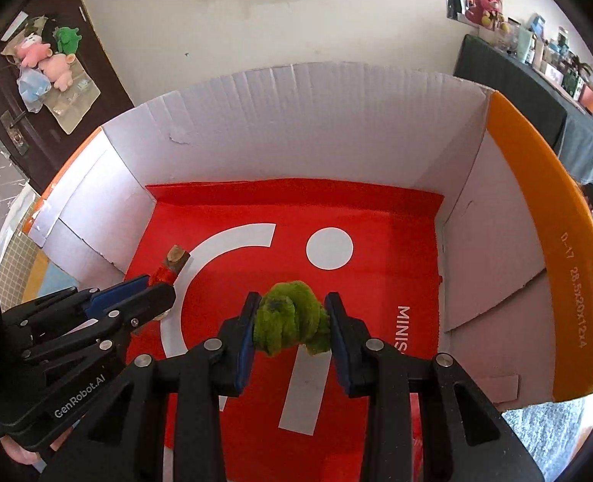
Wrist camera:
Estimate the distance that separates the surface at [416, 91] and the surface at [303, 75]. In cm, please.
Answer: 5.5
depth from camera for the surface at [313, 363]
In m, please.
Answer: 0.122
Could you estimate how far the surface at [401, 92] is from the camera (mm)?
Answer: 88
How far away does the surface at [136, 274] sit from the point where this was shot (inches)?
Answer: 6.8
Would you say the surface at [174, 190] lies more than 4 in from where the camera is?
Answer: Yes.
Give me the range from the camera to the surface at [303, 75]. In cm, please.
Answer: 9.6
